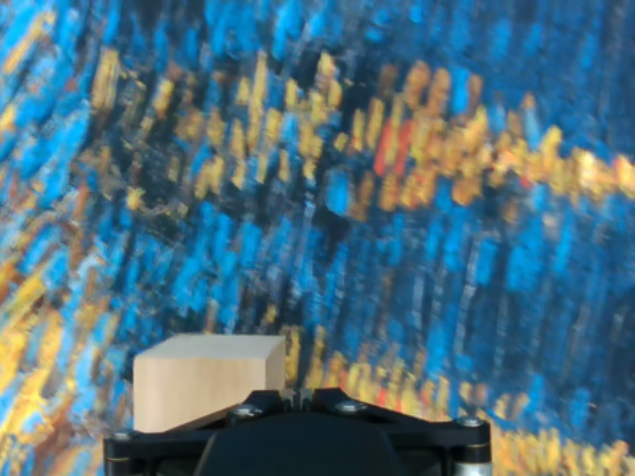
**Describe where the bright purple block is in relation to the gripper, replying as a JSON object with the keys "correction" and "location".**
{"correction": "The block is pale beige, not bright purple.", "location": "just above and to the left of the gripper"}

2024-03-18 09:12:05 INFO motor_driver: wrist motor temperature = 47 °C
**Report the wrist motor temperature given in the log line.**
The log line gives the wrist motor temperature as 47 °C.

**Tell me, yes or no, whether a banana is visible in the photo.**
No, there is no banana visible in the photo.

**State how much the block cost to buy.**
I can't tell what the block cost from a photo.

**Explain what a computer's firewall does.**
A firewall monitors network traffic and blocks or allows it according to security rules.

**Which is further into the scene, the surface at (109, 217) or the block located at (204, 381)?**
the surface at (109, 217)

